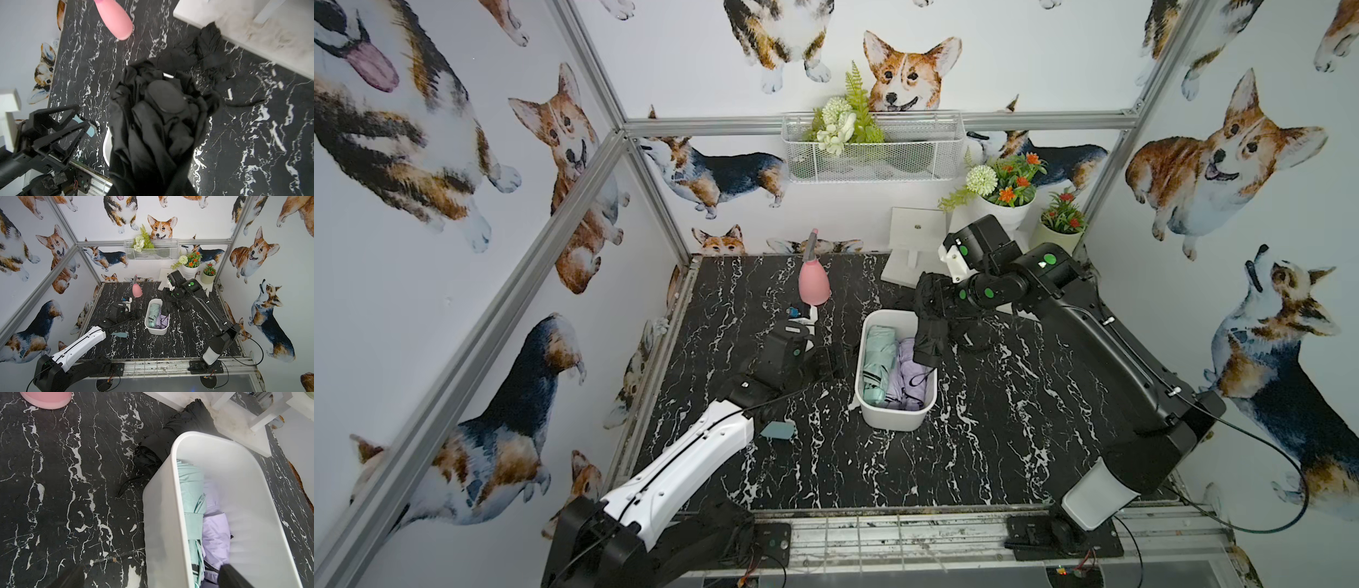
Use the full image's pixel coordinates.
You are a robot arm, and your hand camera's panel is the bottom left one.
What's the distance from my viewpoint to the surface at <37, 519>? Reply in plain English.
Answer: From the viewpoint of this photo, the surface at <37, 519> is 8.7 in away.
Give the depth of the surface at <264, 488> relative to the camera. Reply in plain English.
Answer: From the lens, the surface at <264, 488> is about 9.5 in away.
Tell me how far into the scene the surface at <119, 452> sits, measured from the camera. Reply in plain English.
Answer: The range from the camera to the surface at <119, 452> is 12.1 in.
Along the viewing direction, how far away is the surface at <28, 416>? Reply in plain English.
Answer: The z-distance from the camera to the surface at <28, 416> is 10.0 in.
